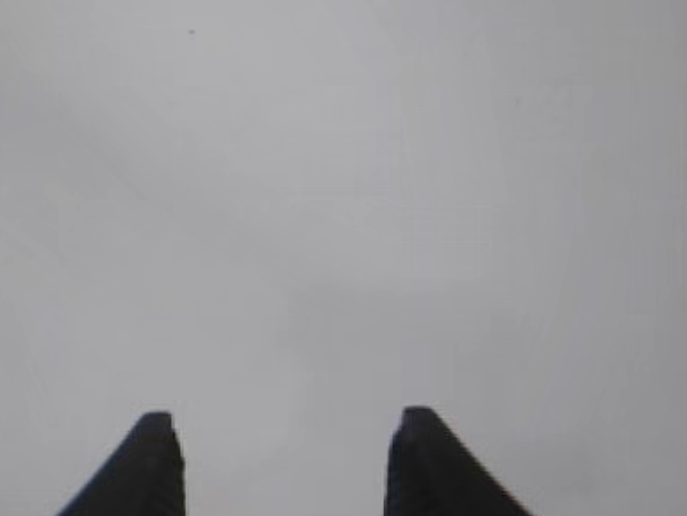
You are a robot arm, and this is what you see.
Operator: How far does the spot at pixel (x=432, y=138) lie from the point of view of this shot?
A. 114.8 centimetres
B. 35.6 centimetres
C. 63.9 centimetres
Robot: B.
Operator: How much distance separates the camera from the spot at pixel (x=686, y=340)?
A. 21.7 centimetres
B. 41.0 centimetres
Robot: B.
Operator: How far from the camera would you say the spot at pixel (x=491, y=188) is?
A. 36.7 centimetres
B. 69.1 centimetres
C. 19.5 centimetres
Robot: A.
Operator: What's the depth of the spot at pixel (x=587, y=272) in this frame?
A. 17.8 centimetres
B. 38.8 centimetres
Robot: B.
Operator: What's the z-distance of the spot at pixel (x=352, y=406) from the camera?
A. 35.3 centimetres
B. 61.2 centimetres
C. 20.4 centimetres
D. 106.2 centimetres
Robot: A.
Operator: How far into the scene is the spot at pixel (x=479, y=95), counting from the camera?
A. 17.3 centimetres
B. 36.1 centimetres
Robot: B.
